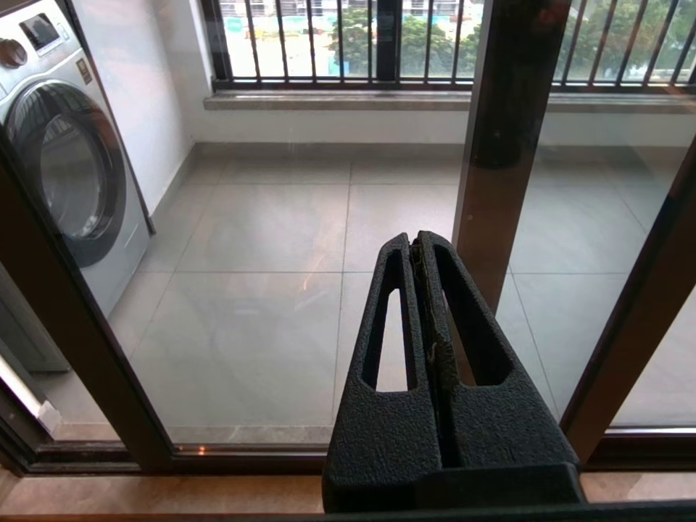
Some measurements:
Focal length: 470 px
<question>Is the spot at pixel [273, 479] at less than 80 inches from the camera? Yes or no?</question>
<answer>Yes</answer>
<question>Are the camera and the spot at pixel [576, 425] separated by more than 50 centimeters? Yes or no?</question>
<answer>Yes</answer>
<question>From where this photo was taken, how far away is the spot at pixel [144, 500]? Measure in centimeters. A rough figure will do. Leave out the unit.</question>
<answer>115</answer>
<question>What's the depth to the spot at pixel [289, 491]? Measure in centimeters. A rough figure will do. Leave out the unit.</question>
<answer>112</answer>
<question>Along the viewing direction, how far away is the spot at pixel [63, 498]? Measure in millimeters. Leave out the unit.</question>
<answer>1169</answer>
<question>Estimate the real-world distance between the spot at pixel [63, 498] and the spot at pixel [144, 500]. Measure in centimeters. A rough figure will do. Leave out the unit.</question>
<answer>20</answer>
